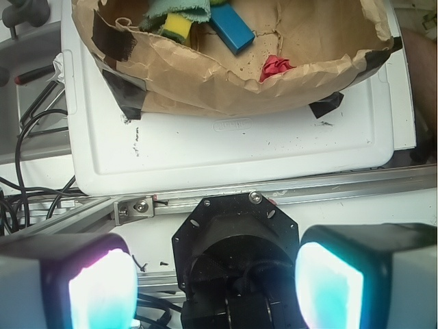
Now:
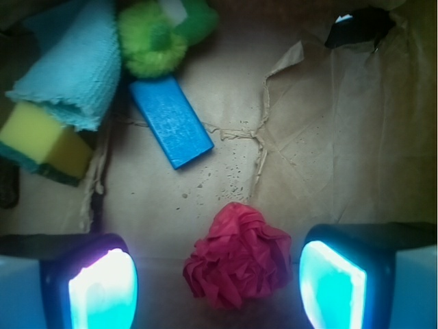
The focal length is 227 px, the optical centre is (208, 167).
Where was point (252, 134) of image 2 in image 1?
[273, 30]
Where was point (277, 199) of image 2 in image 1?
[292, 63]
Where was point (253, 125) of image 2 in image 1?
[273, 26]
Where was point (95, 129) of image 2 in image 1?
[208, 20]
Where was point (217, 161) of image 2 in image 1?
[256, 48]
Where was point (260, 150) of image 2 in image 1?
[279, 38]
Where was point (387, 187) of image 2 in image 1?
[347, 41]
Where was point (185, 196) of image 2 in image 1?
[242, 69]
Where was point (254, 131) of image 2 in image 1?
[274, 28]
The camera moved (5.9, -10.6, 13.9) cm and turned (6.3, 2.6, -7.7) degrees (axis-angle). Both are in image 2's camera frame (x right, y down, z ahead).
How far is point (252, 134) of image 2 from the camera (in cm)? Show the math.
Match in image 1: (273, 30)
Lens distortion: too large to triangulate
Depth by eye: about 15.7 cm
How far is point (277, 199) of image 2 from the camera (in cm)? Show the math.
Match in image 1: (292, 63)
Lens distortion: small
Corrected for the turn = (292, 63) rotated by (-6.3, -2.6, 7.7) degrees = (288, 104)
Shift in y = 104 - 199 = -95 px
Pixels from centre = 104 - 167 = -63 px
Depth = (focal length * move down - pixels from centre * move ahead) / shift = (227 * (-10.6) - (-63) * 13.9) / (-95) = (-2406.2 - (-875.7)) / (-95) = -1530.5 / (-95) = 16.1 cm
